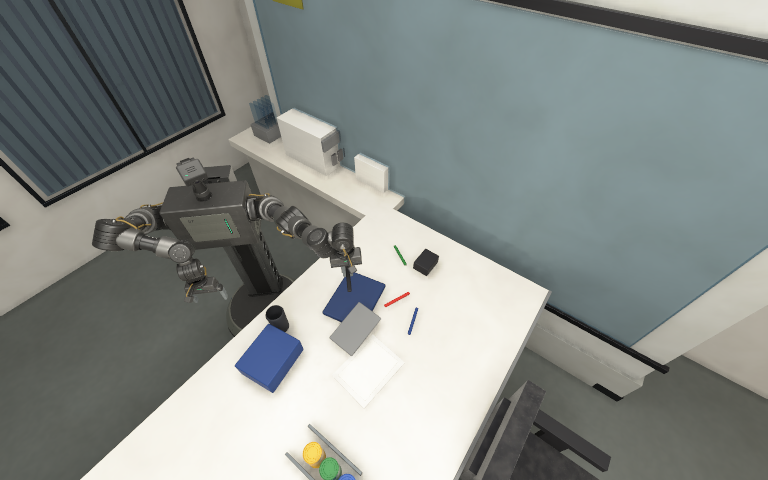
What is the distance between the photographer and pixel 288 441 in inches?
52.90

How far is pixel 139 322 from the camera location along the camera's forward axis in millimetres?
2551

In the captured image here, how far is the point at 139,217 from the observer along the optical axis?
1424mm

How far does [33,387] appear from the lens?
2.253 meters

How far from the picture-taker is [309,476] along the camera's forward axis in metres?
1.248

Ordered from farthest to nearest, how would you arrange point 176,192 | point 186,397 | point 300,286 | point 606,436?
1. point 606,436
2. point 300,286
3. point 176,192
4. point 186,397

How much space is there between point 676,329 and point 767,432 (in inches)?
51.05

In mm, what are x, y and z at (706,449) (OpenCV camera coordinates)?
(1915, 1244, 2043)

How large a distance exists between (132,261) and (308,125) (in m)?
1.999

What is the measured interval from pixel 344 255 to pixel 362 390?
65.9 centimetres

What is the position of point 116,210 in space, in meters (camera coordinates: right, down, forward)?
(-2.251, -0.248, 2.895)

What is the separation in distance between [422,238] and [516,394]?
3.142 ft

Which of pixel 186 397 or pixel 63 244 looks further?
pixel 63 244

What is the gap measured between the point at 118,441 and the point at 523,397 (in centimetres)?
233.5

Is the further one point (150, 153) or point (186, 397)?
point (150, 153)

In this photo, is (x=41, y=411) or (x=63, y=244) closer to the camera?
(x=41, y=411)

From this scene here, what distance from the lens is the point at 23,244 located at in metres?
2.486

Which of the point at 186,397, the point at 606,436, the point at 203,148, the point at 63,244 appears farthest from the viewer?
the point at 203,148

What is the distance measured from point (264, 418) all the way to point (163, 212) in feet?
3.186

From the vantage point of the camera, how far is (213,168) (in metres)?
1.674

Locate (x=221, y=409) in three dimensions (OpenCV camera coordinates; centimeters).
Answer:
(-66.9, 69.8, 141.7)

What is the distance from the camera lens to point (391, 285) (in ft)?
5.919

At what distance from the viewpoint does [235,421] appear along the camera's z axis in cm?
138.8
